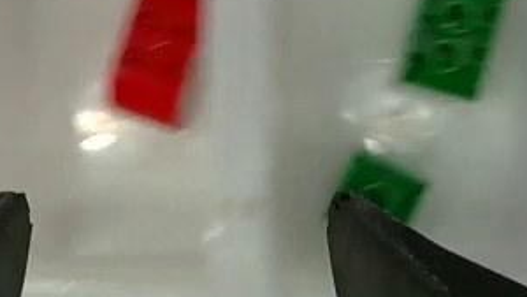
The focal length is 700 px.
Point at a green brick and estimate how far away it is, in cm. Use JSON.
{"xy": [459, 9], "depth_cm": 29.0}
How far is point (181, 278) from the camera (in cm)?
29.1
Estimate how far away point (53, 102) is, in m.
0.334
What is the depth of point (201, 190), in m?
0.316
